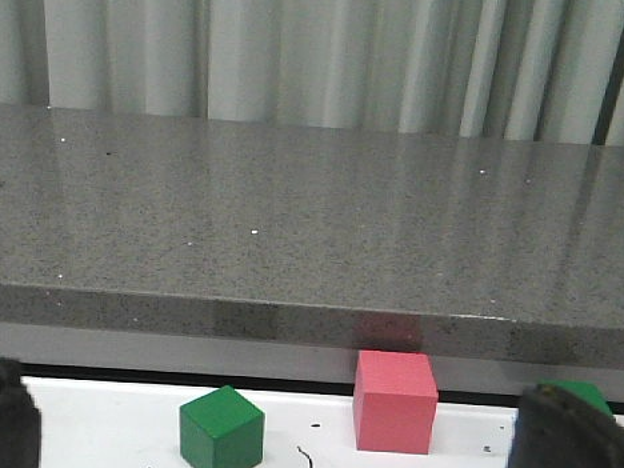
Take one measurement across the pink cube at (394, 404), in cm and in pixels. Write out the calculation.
Actual span: about 8.1 cm
Edge pixels: (392, 450), (398, 353)
Span in pixels = sqrt((398 - 392)^2 + (450 - 353)^2) = 97 px
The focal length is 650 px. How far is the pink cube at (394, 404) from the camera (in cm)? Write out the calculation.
Distance from the camera = focal length * actual span / span in pixels = 650 * 8.1 / 97 = 54.3 cm
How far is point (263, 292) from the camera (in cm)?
58.5
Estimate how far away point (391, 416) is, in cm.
52.8
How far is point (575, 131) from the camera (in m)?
1.11
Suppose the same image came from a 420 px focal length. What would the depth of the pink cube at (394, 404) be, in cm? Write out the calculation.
Distance from the camera = focal length * actual span / span in pixels = 420 * 8.1 / 97 = 35.1 cm
